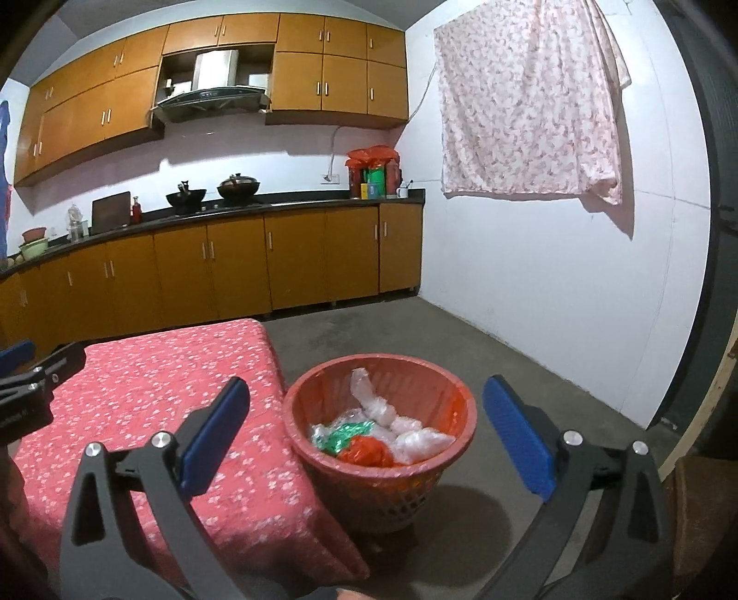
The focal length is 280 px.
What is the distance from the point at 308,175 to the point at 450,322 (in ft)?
5.24

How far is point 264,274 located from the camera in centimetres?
173.5

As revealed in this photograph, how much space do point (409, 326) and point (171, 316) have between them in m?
1.57

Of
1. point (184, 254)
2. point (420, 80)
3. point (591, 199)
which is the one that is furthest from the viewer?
point (420, 80)

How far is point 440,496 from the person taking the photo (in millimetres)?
649

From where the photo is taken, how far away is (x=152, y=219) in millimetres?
1673

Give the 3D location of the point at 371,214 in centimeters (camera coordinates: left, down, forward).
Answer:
(-2.0, -59.3, 190.1)

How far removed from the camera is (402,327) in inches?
69.47

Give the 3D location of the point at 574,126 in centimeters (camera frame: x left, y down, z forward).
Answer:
(-88.8, -74.8, 79.6)

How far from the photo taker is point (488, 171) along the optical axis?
134.7cm

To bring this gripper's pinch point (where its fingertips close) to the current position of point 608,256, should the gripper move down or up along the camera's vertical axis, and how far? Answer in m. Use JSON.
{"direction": "up", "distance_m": 0.218}

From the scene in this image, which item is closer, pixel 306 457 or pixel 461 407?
pixel 306 457

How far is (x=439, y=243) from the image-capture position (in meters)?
1.95

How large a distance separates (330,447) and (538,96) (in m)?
1.55

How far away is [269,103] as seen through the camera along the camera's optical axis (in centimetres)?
155.7

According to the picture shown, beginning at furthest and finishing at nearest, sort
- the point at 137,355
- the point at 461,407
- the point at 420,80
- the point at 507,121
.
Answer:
the point at 420,80, the point at 507,121, the point at 137,355, the point at 461,407

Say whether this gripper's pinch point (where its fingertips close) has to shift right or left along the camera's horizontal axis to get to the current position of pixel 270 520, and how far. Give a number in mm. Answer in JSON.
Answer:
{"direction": "left", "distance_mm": 96}

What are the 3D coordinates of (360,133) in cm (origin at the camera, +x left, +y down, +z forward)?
(7.2, -147.6, 219.0)

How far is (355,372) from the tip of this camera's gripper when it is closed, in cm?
35.9

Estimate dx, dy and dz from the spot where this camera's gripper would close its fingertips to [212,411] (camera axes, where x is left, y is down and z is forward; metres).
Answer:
(0.054, 0.001, -0.048)

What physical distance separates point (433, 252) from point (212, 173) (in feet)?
5.96

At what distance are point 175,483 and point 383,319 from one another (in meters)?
1.84

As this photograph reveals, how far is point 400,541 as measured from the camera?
37.3 cm

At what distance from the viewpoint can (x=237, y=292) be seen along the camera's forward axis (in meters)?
1.69

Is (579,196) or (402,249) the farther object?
(402,249)

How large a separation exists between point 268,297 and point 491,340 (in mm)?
1437

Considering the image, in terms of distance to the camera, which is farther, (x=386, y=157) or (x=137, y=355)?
(x=386, y=157)
